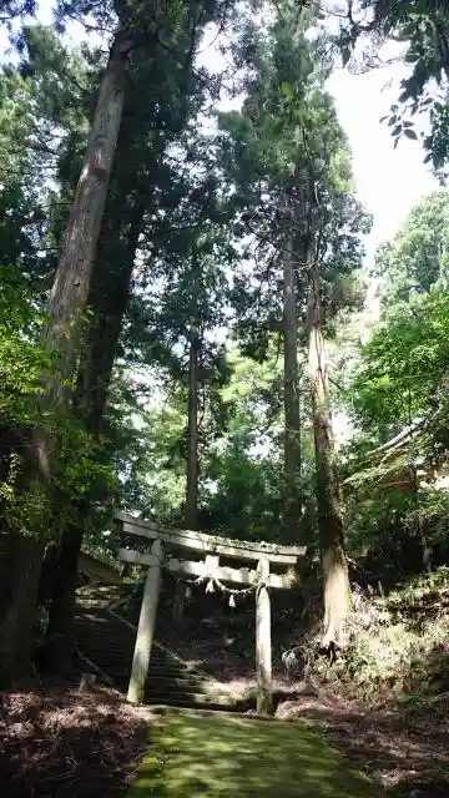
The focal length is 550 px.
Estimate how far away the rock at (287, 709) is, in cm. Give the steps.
Endpoints: (275, 711), (297, 710)
Actual size: about 31.2 cm
Apparent size = sqrt((297 - 275)^2 + (711 - 710)^2) = 22 px
Distance = focal length * actual size / apparent size = 550 * 31.2 / 22 = 780.0 cm
